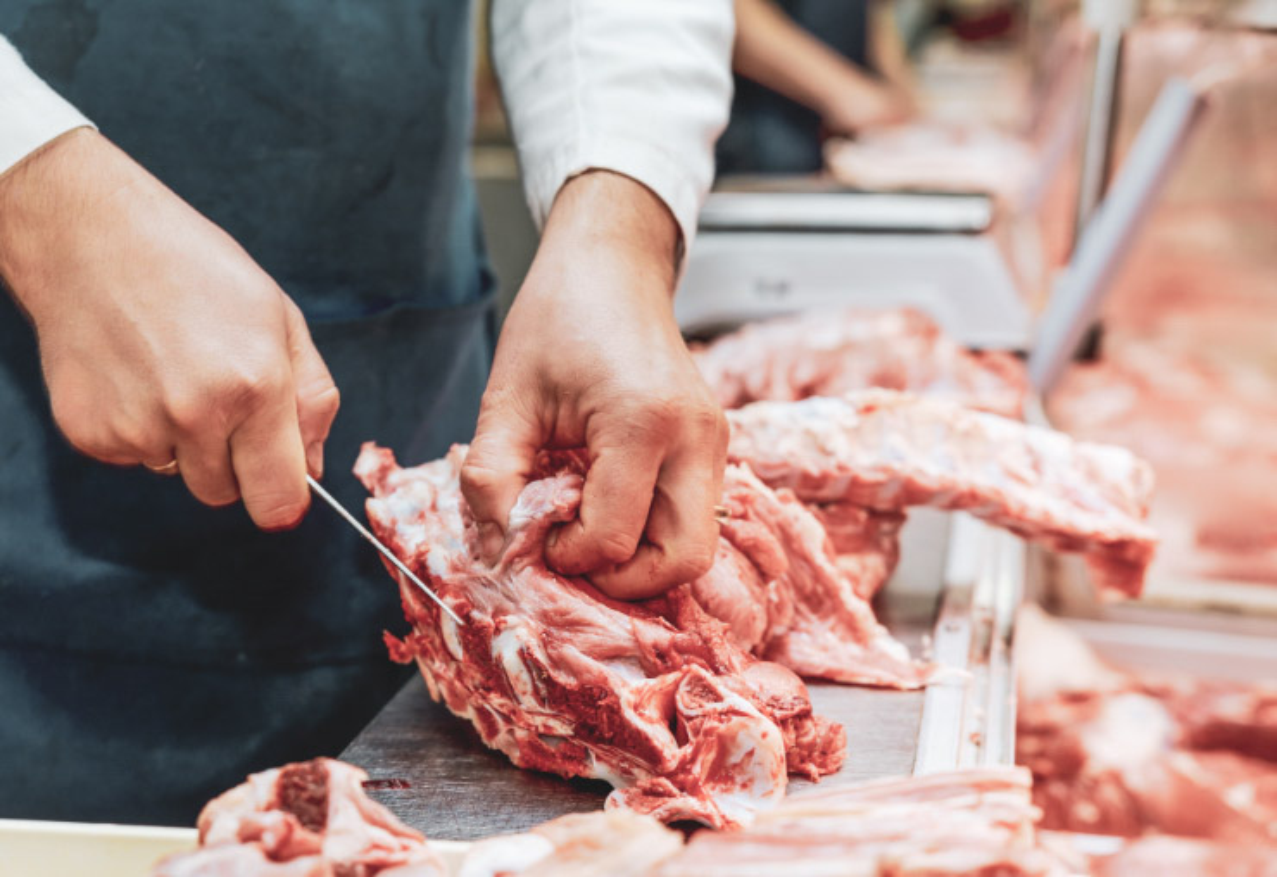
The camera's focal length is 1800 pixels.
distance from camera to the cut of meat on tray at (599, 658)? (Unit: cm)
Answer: 78.9
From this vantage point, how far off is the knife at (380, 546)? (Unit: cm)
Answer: 81.0
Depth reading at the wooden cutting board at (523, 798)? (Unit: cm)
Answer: 78.5
